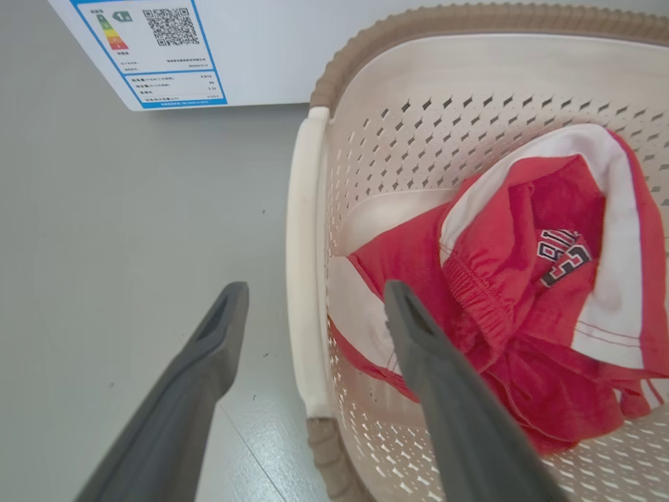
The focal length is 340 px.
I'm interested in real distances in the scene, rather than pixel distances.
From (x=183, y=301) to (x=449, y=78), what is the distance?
248 mm

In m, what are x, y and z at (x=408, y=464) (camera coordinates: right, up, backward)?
(0.040, -0.117, -0.182)

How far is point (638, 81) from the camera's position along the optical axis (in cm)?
19.1

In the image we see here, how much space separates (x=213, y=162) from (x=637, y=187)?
0.31 meters

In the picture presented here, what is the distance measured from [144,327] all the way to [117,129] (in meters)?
0.19

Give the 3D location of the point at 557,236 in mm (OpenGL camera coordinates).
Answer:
(127, 8, -198)

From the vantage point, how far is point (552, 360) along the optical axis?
18.6 cm

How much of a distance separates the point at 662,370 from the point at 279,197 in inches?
10.86

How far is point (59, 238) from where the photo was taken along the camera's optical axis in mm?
287

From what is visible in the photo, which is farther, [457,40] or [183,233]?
[183,233]

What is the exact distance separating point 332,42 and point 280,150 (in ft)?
0.35

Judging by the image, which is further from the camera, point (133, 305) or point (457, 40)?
point (133, 305)

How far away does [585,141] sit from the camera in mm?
205

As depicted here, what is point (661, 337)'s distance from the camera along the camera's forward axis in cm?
17.0

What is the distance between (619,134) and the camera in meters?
0.22

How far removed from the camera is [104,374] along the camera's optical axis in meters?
0.26

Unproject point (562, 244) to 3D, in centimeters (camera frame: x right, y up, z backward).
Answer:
(12.9, 0.4, -19.6)

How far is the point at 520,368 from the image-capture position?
19.3 centimetres

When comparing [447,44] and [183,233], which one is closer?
[447,44]

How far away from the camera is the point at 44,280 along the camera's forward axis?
27.6 cm

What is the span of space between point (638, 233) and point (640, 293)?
1.29 inches
